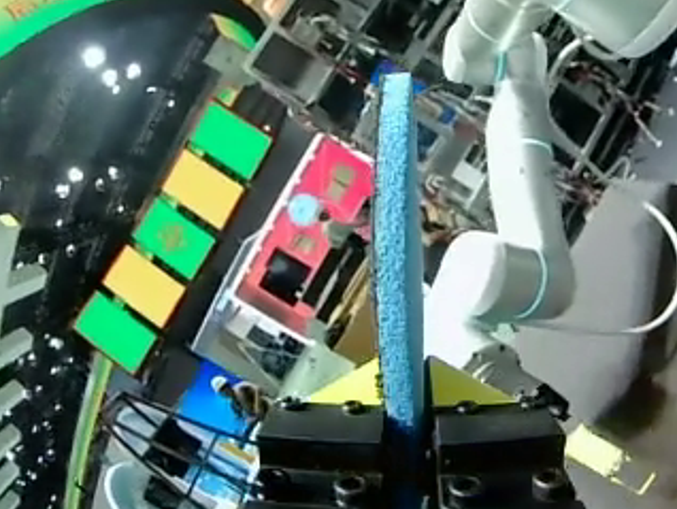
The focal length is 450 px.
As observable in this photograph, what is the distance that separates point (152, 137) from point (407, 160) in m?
7.40

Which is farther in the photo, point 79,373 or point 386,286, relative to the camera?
point 79,373

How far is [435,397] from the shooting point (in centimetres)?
9.6

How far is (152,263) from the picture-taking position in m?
6.96

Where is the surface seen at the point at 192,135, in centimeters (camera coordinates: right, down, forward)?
(-234.1, -176.9, 665.6)

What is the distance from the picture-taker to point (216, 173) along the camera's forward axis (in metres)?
6.74

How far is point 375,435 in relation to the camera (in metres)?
0.08

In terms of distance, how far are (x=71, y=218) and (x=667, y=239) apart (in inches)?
285.03

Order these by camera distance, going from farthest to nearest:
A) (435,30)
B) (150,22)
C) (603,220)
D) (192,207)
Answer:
(192,207) → (150,22) → (435,30) → (603,220)

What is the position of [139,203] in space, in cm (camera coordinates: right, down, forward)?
(-355.6, -78.0, 741.3)

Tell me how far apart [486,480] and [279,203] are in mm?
6340

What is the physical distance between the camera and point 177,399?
291.50 inches

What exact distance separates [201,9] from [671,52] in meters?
5.69

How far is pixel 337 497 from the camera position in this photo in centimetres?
7.4

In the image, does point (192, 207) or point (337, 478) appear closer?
point (337, 478)

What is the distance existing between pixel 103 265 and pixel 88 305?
30.25 inches

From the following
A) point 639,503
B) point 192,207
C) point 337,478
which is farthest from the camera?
point 192,207

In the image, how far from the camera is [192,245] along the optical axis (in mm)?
6916

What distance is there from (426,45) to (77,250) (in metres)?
6.60

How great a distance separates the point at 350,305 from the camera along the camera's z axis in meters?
3.73

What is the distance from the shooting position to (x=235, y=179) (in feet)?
22.01

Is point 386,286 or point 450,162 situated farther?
point 450,162

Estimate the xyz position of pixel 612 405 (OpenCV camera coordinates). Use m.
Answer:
(0.422, 0.261, 0.602)
